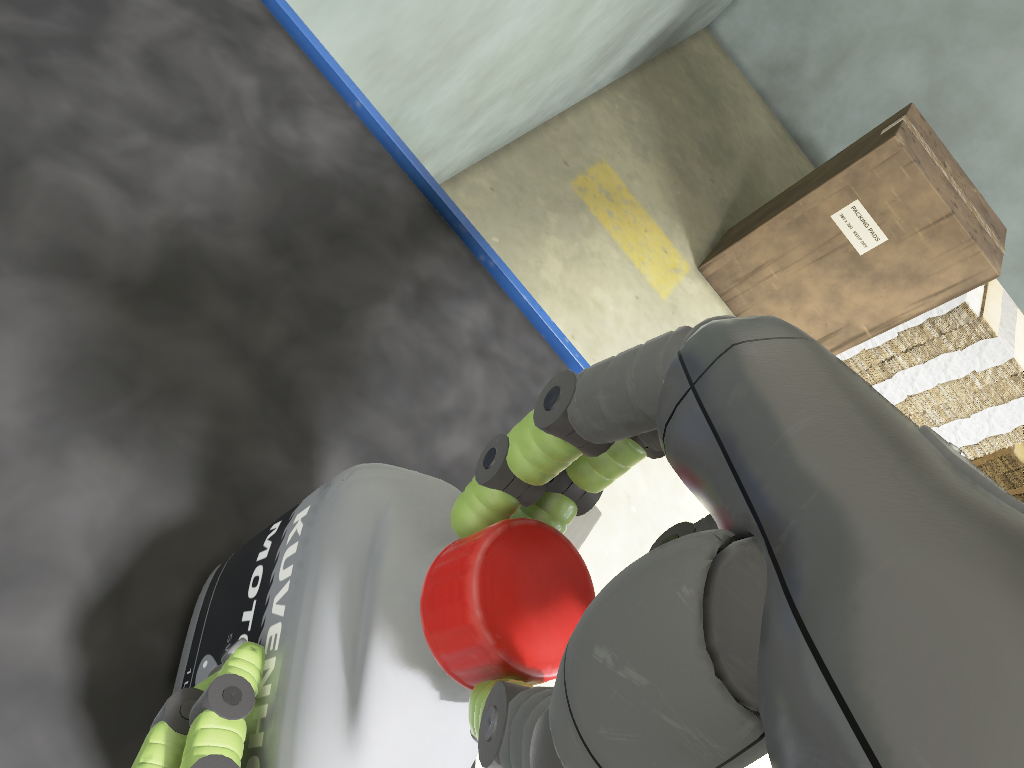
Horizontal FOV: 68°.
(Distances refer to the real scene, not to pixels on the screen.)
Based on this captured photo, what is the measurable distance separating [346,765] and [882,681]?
0.161 metres

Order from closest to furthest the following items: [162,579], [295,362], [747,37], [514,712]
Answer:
[514,712] < [162,579] < [295,362] < [747,37]

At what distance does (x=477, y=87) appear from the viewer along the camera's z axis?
1430mm

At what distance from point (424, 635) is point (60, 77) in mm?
395

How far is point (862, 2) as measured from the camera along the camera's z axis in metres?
3.139

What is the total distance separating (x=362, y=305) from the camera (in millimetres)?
473

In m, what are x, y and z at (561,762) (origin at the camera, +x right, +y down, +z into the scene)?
(0.008, 0.058, 0.117)

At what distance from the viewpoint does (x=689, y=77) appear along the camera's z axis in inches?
124.60

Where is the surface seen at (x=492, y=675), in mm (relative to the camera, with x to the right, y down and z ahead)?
(-4, 67, 174)

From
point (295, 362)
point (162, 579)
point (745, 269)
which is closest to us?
point (162, 579)

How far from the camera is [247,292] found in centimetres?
42.9

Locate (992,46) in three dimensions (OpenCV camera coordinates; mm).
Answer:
(1894, -1330, 2997)

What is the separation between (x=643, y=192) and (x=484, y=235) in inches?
31.73

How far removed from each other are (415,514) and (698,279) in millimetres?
2464

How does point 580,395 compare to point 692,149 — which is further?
point 692,149

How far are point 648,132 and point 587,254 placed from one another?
2.591ft

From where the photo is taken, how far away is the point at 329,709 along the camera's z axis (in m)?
0.202

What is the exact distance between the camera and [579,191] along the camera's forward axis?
2.364m

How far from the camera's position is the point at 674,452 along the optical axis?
12.4 centimetres

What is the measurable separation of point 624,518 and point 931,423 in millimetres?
1682

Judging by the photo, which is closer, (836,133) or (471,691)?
(471,691)

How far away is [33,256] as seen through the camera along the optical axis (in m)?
0.368

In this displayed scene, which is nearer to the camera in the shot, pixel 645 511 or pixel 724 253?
pixel 645 511
